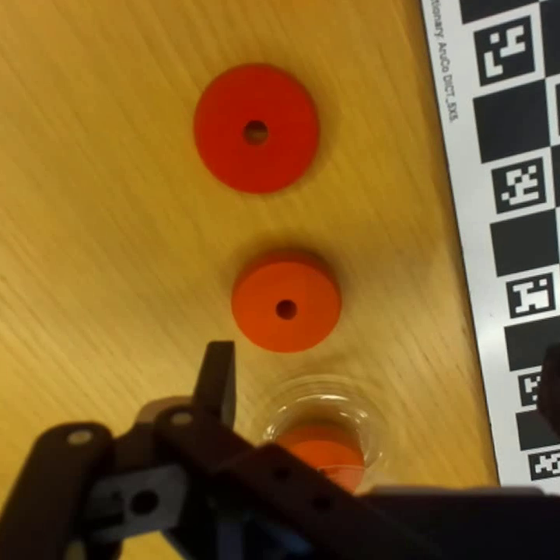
Do you know how wide the orange disc at (285, 294) is?
A. 134 mm
B. 36 mm
C. 70 mm
B.
The reddish-orange disc at (253, 117) vs the orange disc at (285, 294), which is nearer the lens?
A. the orange disc
B. the reddish-orange disc
B.
Teleop here, how wide is the reddish-orange disc at (253, 117) so I can set the jaws?
A. 17 mm
B. 74 mm
C. 36 mm
C.
